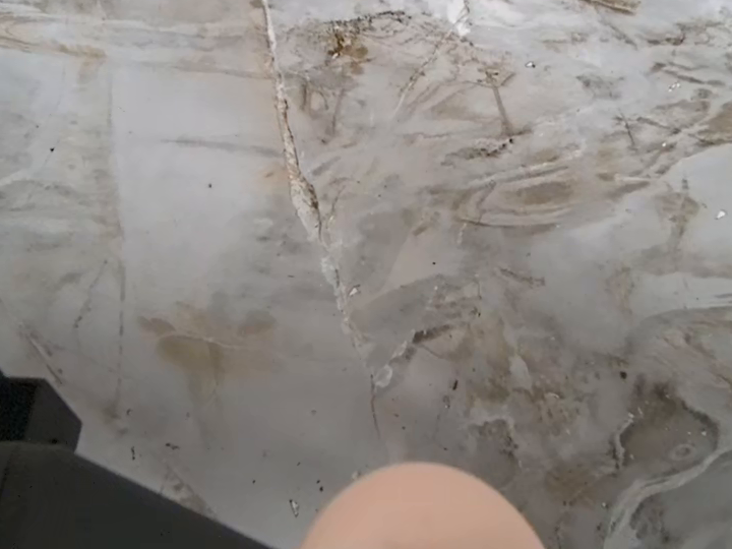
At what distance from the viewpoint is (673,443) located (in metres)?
0.250

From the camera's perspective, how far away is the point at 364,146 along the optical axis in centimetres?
30.6

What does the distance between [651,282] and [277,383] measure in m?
0.155

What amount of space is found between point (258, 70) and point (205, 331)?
12.0 cm

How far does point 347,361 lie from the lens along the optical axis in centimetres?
27.9

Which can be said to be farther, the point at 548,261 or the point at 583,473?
the point at 548,261

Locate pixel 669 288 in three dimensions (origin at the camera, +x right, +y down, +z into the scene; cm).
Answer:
(12.2, 0.5, 26.6)

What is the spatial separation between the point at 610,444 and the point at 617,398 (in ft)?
0.055

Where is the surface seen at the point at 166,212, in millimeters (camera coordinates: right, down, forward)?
(-88, -27, 312)

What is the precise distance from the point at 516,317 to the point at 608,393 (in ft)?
0.145

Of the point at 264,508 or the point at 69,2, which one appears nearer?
the point at 264,508

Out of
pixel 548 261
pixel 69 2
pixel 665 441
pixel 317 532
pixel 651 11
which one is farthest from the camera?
pixel 69 2

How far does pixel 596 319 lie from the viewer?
0.267m

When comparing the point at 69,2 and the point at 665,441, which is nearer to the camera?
the point at 665,441

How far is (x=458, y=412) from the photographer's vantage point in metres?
0.266

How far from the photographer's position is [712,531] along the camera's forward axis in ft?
0.786

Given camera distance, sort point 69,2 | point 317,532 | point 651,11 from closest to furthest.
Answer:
1. point 317,532
2. point 651,11
3. point 69,2

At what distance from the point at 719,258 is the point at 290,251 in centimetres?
17.7

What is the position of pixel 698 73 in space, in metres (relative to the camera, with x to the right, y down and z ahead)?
(0.150, -0.084, 0.291)

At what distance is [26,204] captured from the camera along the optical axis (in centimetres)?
32.5

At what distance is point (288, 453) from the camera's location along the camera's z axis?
272mm

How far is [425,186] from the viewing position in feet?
0.970

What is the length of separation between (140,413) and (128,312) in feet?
0.135
